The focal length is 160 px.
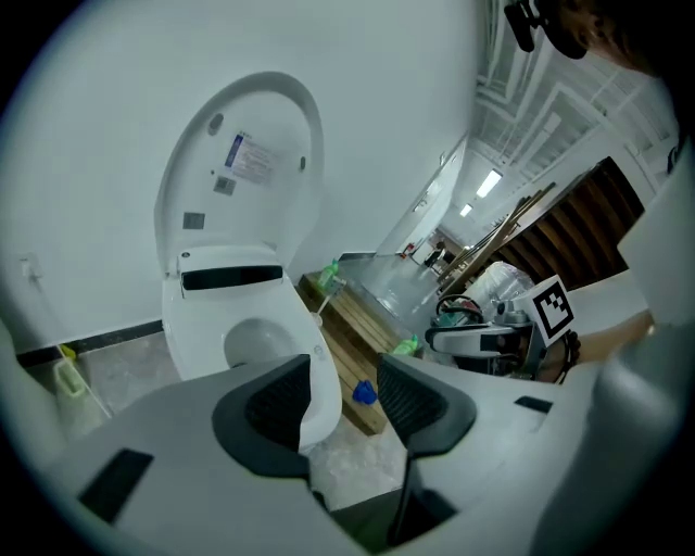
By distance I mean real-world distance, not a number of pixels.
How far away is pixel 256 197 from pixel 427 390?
52.9 centimetres

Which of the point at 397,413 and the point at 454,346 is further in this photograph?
the point at 454,346

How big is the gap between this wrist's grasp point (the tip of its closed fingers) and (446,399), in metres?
0.065

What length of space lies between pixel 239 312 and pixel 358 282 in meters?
1.112

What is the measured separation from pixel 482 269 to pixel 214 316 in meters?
3.586

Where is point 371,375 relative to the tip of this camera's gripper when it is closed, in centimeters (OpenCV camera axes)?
(15.1, 56.5, 81.6)

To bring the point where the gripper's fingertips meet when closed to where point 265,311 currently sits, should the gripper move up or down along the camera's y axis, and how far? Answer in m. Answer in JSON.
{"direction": "down", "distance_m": 0.055}

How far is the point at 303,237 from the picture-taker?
0.553m

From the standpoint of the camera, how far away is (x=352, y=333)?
1043 millimetres

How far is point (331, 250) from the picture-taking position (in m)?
1.260

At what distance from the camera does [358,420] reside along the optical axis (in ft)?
2.215

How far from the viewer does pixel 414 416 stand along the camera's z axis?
0.072 meters

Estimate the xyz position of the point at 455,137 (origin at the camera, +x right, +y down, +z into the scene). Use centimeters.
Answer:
(123.0, -156.4, 132.1)

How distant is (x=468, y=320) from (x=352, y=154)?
1736 millimetres

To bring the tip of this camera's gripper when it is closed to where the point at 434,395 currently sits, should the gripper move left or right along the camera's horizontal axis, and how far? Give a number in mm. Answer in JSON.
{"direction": "right", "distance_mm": 33}

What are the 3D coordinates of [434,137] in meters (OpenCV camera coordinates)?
(0.757, -1.188, 1.060)

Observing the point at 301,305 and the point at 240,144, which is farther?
the point at 301,305

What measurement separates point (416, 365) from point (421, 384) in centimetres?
1.7

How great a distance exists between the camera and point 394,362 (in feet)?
0.308

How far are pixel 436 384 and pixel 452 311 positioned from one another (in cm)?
177.9

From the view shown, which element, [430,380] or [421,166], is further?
[421,166]

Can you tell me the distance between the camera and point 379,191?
1136 mm

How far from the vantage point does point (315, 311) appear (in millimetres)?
1128

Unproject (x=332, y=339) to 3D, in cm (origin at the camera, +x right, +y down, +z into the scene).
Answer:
(-8.5, 40.2, 99.7)

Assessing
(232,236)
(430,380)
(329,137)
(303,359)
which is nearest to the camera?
(430,380)

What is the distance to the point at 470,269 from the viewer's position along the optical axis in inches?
98.59

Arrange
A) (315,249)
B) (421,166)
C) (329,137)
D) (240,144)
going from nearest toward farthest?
(240,144) < (329,137) < (315,249) < (421,166)
